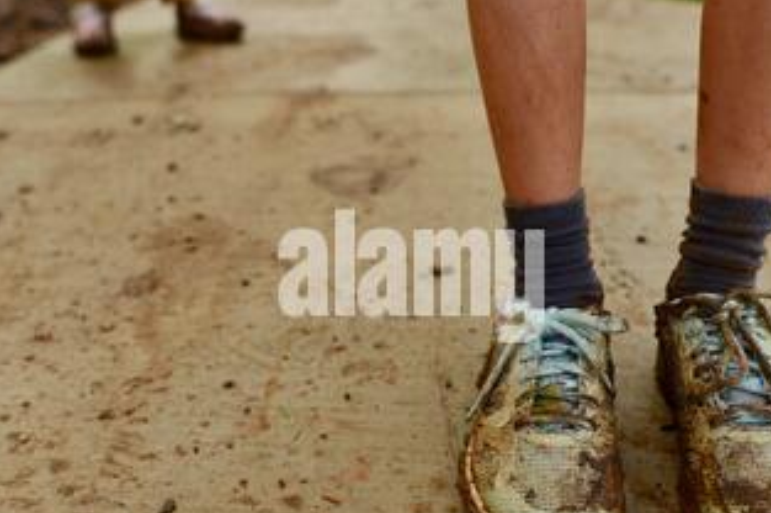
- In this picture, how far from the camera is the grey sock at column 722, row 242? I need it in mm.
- Maybe 972 millimeters.
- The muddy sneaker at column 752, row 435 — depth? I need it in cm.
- The camera is 91.3 centimeters from the muddy sneaker at column 752, row 435.
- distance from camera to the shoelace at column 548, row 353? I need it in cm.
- Roughly 96.1 centimeters from the viewpoint.
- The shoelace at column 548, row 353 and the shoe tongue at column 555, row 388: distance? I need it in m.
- About 0.025 meters, straight-line.
